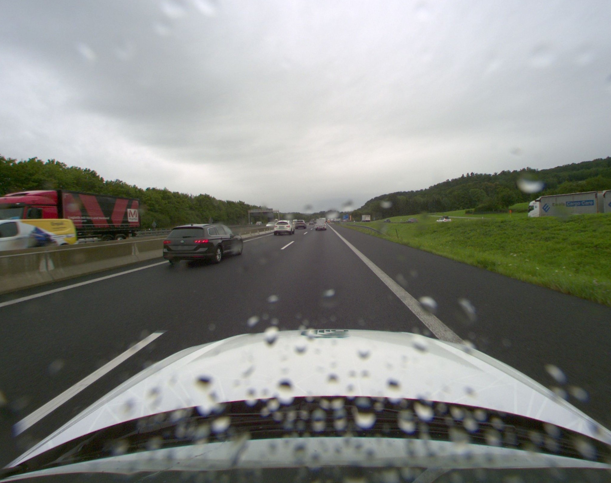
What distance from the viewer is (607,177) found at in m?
64.8

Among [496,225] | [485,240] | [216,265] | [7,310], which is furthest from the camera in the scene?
[496,225]

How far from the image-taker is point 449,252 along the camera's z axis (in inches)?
477

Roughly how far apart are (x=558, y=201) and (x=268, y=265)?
44.9 meters

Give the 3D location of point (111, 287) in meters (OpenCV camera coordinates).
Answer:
(-4.63, 1.07, 7.38)

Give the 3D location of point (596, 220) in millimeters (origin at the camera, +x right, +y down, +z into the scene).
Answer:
(13670, -989, 12923)

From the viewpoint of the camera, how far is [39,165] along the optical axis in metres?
52.5

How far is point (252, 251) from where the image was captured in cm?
1511

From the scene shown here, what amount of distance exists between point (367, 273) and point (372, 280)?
0.98 meters

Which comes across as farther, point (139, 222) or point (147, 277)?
point (139, 222)

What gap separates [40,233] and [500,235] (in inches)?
879

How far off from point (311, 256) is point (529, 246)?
9626 mm

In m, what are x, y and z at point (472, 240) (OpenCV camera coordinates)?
(10.08, -0.09, 17.07)

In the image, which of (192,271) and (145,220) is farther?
(145,220)

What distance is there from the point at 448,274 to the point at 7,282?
10.7 m

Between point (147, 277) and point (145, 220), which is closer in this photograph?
point (147, 277)

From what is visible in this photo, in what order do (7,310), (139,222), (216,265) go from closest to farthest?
(7,310), (216,265), (139,222)

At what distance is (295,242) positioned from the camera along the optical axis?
20410mm

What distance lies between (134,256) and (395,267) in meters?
9.63

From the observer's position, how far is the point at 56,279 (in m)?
8.17

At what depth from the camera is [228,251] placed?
12.1m

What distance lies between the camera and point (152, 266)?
10738 mm

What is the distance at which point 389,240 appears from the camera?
21637 millimetres
